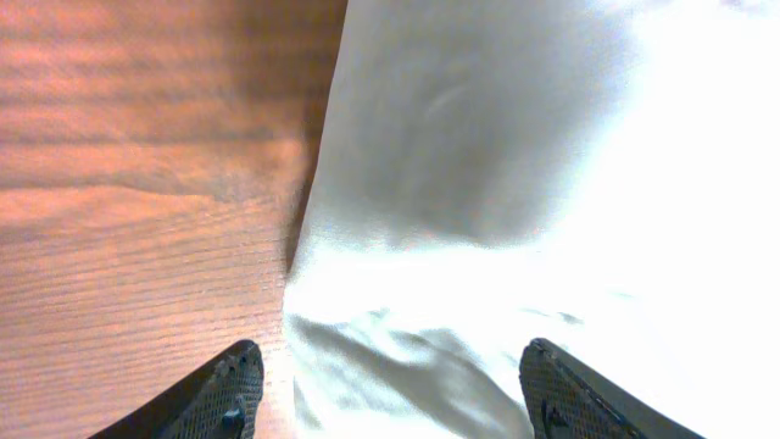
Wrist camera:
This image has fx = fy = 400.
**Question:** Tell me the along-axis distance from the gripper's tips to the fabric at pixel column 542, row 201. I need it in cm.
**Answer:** 7.3

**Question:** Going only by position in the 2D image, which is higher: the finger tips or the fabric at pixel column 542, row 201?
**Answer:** the fabric at pixel column 542, row 201

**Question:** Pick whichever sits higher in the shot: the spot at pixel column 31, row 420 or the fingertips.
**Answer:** the fingertips

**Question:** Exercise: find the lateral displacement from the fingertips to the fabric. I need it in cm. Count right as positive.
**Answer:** 6.0

